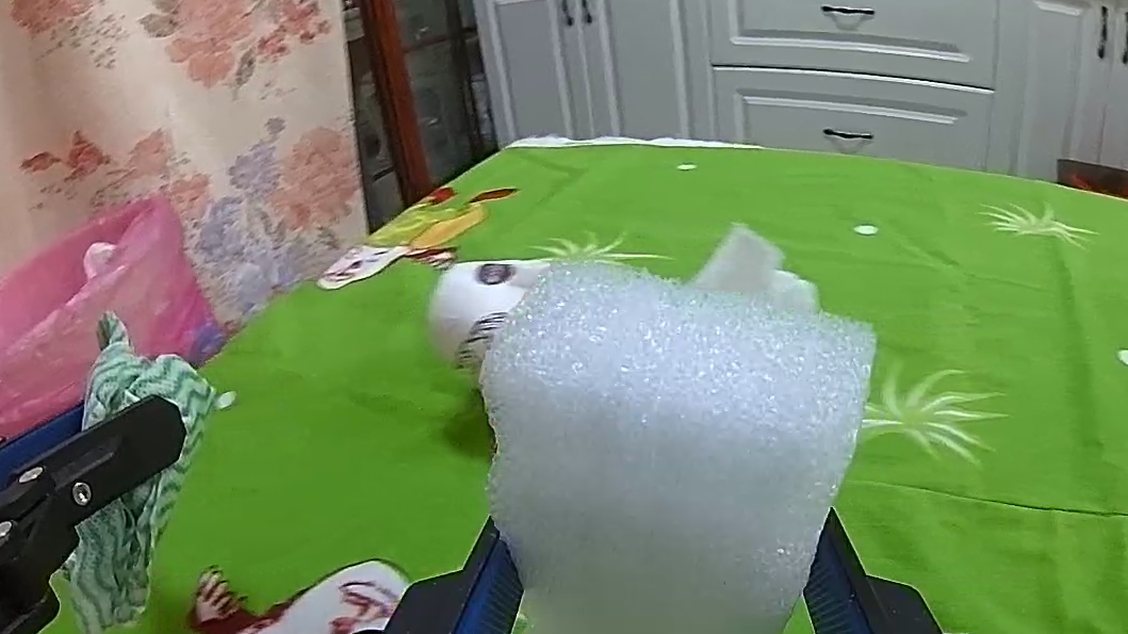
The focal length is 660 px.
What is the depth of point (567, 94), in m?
1.832
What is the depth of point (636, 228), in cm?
36.4
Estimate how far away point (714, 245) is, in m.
0.338
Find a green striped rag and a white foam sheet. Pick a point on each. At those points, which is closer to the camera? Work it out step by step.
Green striped rag: at (115, 543), depth ≈ 11.9 cm
White foam sheet: at (677, 433), depth ≈ 8.4 cm
Depths: 8.4 < 11.9
Closer to the camera: white foam sheet
